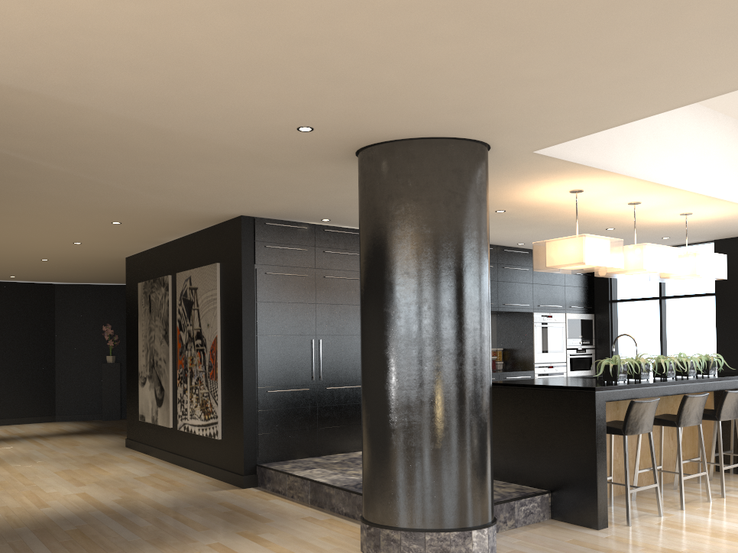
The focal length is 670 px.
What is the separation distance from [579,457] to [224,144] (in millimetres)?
3445

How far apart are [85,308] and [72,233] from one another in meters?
6.29

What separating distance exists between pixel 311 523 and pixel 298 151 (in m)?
2.84

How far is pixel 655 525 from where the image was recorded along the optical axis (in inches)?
197

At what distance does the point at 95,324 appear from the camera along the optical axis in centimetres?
1355

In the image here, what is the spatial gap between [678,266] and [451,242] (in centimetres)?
313

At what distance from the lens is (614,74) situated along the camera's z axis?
3.46m

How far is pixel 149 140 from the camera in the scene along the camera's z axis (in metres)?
4.43

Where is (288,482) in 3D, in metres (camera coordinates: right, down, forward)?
(-0.75, 1.92, 6.16)

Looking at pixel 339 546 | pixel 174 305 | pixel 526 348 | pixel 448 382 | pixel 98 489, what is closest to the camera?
pixel 448 382

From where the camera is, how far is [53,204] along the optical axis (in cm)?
625

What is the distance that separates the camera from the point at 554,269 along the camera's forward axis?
6.14 m

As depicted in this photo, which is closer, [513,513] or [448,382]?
[448,382]

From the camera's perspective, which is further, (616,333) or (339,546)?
(616,333)

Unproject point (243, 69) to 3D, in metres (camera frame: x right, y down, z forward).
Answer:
(-0.60, -0.99, 3.34)

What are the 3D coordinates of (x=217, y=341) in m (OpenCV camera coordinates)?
(-1.61, 0.68, 7.11)

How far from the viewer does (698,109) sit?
20.5 feet

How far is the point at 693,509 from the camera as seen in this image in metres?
5.47

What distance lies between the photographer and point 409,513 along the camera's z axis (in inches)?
166

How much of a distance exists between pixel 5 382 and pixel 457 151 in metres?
11.4

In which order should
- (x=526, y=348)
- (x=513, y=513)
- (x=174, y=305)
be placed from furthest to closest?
(x=526, y=348), (x=174, y=305), (x=513, y=513)

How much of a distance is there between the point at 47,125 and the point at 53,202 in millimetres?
2294
